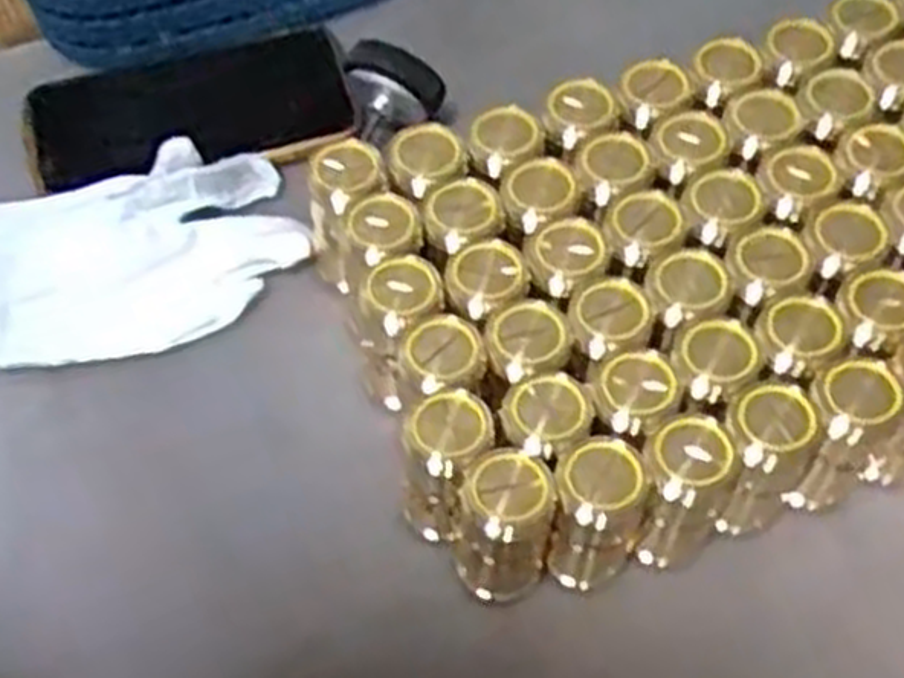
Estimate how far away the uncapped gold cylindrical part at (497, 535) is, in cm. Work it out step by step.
Edge pixels: (514, 449), (493, 604)
Physical size ≈ 5.6 cm
Apparent size = √((514 − 493)² + (604 − 449)²) = 156 px
Focal length ≈ 1180 px
Depth = focal length × physical size / apparent size = 1180 × 5.6 / 156 = 42.4 cm
